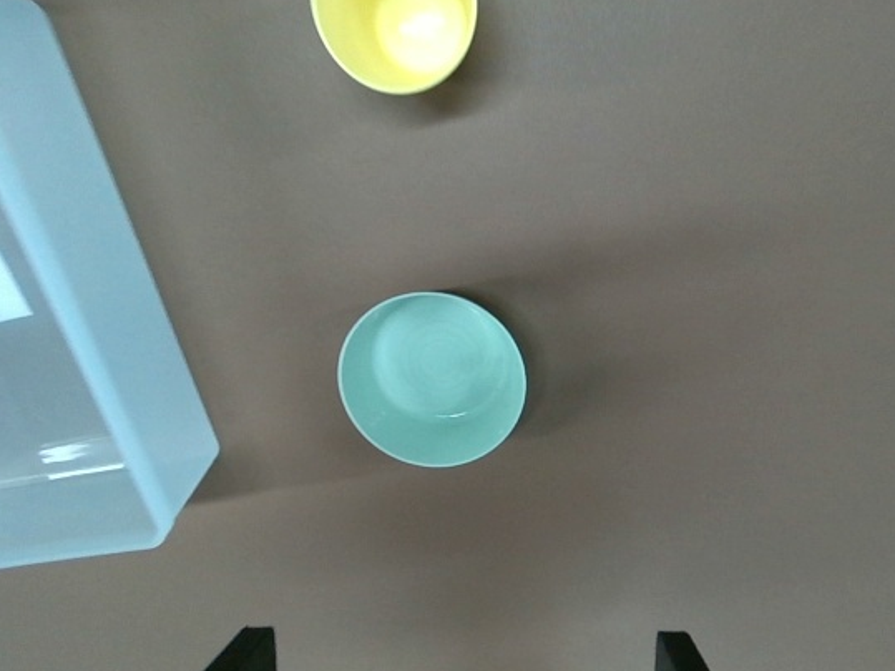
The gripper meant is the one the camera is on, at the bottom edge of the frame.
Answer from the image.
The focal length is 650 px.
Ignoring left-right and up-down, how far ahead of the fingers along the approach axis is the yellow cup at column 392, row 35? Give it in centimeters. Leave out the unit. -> 22.6
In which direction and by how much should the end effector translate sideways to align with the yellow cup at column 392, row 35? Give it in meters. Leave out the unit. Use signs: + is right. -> -0.057
